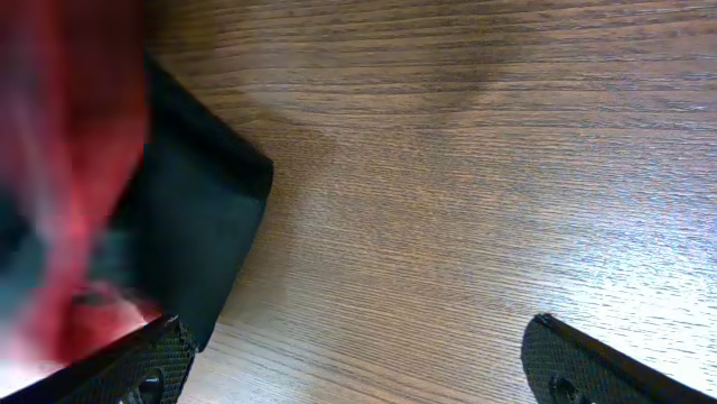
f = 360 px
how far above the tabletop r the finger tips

about 82 mm

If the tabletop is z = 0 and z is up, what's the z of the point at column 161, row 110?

about 16 mm

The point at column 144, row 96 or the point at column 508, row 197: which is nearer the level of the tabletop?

the point at column 508, row 197

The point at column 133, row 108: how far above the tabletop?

about 28 mm

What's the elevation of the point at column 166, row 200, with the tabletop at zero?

about 27 mm

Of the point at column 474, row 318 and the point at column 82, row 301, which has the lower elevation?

the point at column 474, row 318

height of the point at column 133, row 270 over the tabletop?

about 47 mm

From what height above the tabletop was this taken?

about 151 mm

